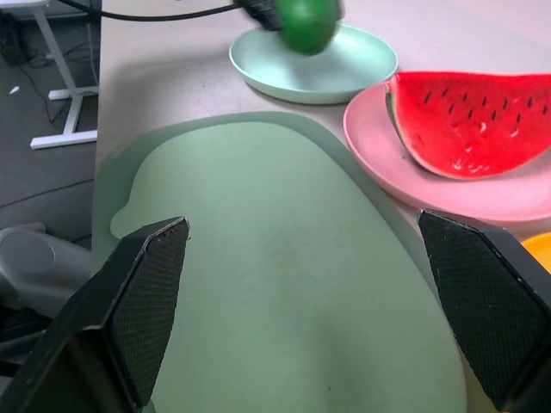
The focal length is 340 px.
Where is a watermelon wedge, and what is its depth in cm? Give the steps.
Position in the image: (467, 125)
Edge pixels: (468, 73), (468, 179)
Apparent size = 179 - 73 = 106 px
True size ≈ 7.9 cm
Distance = focal length * true size / apparent size = 340 * 7.9 / 106 = 25.3 cm
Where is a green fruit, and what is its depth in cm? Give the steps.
Position in the image: (308, 21)
Edge pixels: (283, 27), (336, 27)
Apparent size = 336 - 283 = 53 px
True size ≈ 4.8 cm
Distance = focal length * true size / apparent size = 340 * 4.8 / 53 = 30.8 cm
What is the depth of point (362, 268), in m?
0.214
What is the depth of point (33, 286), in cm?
39.2
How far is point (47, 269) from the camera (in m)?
0.415
